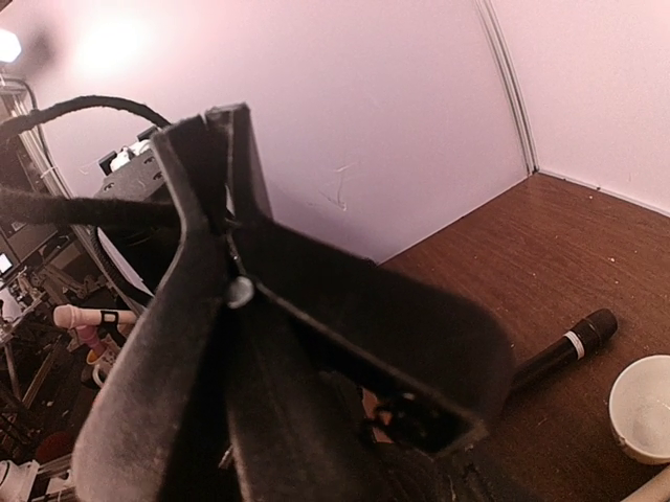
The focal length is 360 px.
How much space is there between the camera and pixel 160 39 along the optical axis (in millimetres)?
536

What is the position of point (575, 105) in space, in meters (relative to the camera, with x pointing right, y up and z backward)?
(0.503, 0.308, -0.602)

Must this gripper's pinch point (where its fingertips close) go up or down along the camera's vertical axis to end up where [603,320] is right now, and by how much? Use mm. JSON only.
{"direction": "down", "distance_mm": 36}

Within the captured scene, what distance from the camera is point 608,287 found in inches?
16.95

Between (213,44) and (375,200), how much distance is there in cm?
47.6

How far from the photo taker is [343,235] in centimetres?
78.9

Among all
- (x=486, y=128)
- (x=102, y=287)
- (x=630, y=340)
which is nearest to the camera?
(x=630, y=340)

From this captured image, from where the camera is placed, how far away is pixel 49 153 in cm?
54.0

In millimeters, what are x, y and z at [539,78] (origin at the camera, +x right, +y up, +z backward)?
(457, 389, -660)

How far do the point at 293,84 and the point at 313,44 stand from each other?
9.3 cm

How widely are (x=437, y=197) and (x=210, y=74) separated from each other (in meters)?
0.567

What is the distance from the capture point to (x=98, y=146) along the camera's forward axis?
22.60 inches

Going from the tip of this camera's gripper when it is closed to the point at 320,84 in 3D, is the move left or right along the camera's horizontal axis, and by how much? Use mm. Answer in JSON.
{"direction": "left", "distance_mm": 41}

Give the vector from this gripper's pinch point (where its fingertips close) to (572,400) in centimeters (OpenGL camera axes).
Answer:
(27.3, -12.5, -24.0)

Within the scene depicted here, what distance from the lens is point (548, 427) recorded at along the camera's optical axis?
0.322 meters

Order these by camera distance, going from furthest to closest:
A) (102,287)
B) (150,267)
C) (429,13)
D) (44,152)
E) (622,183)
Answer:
(102,287) → (429,13) → (622,183) → (44,152) → (150,267)

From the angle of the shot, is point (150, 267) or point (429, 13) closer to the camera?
point (150, 267)

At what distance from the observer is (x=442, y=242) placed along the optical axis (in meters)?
0.737

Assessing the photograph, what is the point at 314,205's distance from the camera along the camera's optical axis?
74.9cm

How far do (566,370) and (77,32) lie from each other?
3.243 ft

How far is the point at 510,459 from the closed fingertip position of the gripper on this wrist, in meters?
0.341

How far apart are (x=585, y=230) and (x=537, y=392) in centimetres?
35.4

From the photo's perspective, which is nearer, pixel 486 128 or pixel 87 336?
pixel 87 336

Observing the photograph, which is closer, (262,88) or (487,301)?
(487,301)

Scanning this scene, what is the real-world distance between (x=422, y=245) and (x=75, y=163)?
0.760m

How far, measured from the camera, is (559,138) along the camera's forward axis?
701mm

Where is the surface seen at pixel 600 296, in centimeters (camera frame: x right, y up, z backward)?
(38.6, -7.1, -42.6)
